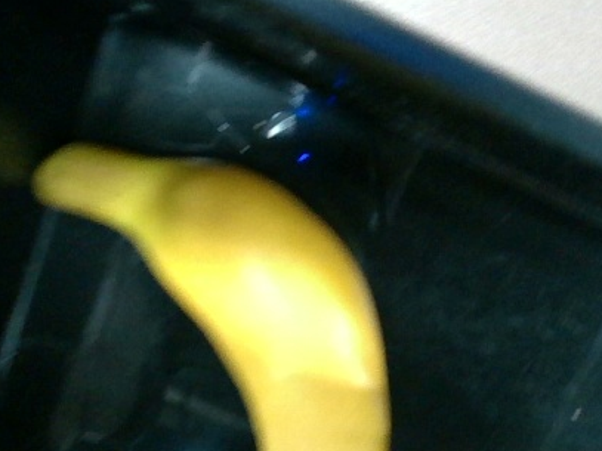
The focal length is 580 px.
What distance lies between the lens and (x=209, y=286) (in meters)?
0.132

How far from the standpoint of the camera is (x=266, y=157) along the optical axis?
0.160 m

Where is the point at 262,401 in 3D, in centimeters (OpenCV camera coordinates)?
(-0.9, 4.2, 13.6)

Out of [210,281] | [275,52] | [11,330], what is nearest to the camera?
[210,281]

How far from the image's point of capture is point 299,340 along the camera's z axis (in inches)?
5.11

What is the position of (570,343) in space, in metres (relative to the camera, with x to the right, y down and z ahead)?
(0.081, 0.036, 0.170)

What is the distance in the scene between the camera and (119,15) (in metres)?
0.151

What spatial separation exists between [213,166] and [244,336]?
44mm

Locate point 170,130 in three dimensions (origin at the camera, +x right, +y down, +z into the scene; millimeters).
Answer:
(-36, -26, 159)

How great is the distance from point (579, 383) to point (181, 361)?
123 mm

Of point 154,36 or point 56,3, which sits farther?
point 154,36

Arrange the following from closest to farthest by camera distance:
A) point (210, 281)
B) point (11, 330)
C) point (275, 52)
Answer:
point (210, 281)
point (275, 52)
point (11, 330)

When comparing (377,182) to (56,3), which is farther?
(377,182)

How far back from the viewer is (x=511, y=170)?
157mm

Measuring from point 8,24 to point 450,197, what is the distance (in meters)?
0.114

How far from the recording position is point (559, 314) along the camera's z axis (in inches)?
6.59

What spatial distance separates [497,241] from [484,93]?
0.041 meters

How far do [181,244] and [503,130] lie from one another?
3.40 inches

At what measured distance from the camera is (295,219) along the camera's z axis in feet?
0.449

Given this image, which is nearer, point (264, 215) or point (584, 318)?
point (264, 215)

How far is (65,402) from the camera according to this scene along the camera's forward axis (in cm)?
17.9

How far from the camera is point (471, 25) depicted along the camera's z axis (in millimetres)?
151
